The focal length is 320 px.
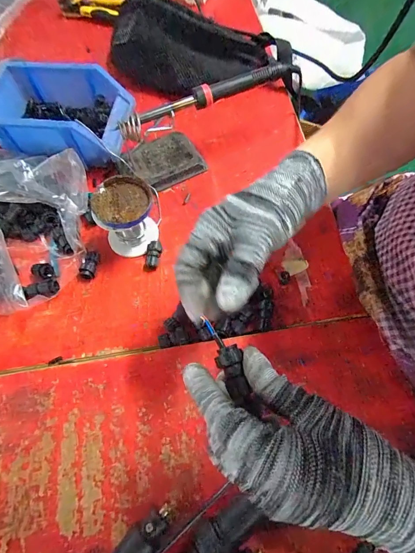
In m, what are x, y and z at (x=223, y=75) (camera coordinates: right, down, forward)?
(0.026, -0.331, 0.532)

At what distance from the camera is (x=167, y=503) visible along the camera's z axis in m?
0.284

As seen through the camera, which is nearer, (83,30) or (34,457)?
(34,457)

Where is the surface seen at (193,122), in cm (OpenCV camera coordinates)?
(-2.2, -23.4, 49.1)

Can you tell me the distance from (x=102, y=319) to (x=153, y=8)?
468 mm

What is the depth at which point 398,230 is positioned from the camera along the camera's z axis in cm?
32.1

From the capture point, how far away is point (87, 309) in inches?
14.88

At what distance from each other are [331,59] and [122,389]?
1.592m

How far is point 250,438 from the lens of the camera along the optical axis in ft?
0.531

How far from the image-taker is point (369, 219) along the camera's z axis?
37.6 centimetres

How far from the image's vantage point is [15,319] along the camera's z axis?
1.230 feet

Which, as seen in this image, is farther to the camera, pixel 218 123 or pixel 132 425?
pixel 218 123

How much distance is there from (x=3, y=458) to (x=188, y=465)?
7.06 inches

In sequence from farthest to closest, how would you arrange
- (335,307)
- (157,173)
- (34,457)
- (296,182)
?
(157,173), (335,307), (34,457), (296,182)

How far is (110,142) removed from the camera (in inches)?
16.88

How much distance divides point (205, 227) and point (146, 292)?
0.171 m

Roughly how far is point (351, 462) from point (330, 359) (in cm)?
19.0

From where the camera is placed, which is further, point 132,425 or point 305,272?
point 305,272

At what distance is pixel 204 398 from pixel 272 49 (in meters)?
0.566

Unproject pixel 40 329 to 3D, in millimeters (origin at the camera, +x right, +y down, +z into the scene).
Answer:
(-196, 63, 371)

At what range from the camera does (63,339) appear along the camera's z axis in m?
0.364

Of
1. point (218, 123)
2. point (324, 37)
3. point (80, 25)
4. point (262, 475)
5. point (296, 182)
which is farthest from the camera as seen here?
point (324, 37)

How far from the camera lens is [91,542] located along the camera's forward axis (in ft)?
0.899
